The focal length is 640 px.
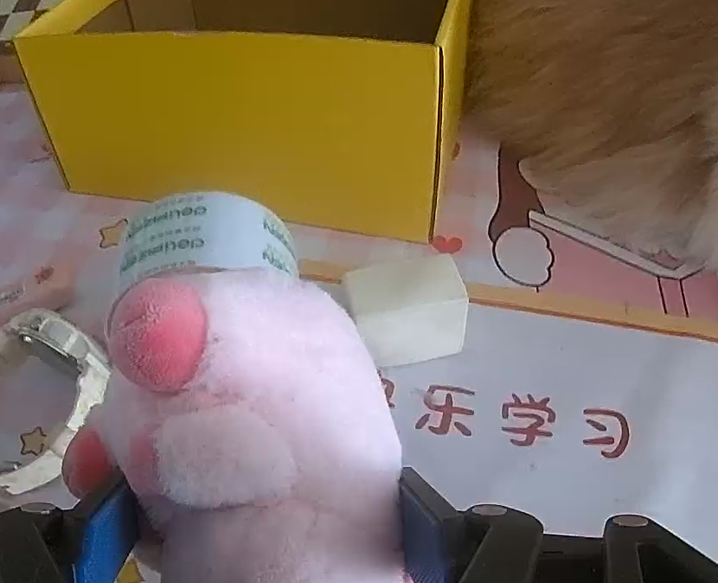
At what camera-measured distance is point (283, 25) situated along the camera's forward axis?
1.636 ft

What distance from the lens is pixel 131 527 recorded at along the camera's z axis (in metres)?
0.112

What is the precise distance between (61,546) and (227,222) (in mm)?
176

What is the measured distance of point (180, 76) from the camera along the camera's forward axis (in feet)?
1.006

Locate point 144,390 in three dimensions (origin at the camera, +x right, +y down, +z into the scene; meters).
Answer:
(-0.040, 0.019, 0.116)

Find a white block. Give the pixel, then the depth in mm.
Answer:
(408, 309), 273 mm

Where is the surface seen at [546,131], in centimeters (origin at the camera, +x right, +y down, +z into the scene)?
(11.8, -9.9, 38.3)

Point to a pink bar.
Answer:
(22, 291)

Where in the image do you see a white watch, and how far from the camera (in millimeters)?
[31, 391], 289 millimeters

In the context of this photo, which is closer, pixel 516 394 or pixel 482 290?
pixel 516 394

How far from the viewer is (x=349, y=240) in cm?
35.5

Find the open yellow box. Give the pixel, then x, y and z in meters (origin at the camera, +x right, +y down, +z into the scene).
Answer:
(246, 115), at (-0.055, -0.089, 0.315)

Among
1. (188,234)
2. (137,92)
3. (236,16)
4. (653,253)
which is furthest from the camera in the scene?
(236,16)

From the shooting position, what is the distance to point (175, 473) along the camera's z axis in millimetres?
109

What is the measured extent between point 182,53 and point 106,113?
0.073 m

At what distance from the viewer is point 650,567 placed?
7.9 centimetres

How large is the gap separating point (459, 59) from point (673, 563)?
1.048 ft

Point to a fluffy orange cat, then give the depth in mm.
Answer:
(714, 96), 307 mm

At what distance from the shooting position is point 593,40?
0.346m

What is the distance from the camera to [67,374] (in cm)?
28.9

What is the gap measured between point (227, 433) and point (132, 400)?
21 mm

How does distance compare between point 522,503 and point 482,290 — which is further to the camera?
point 482,290

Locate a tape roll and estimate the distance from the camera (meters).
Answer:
(204,244), 0.239 meters
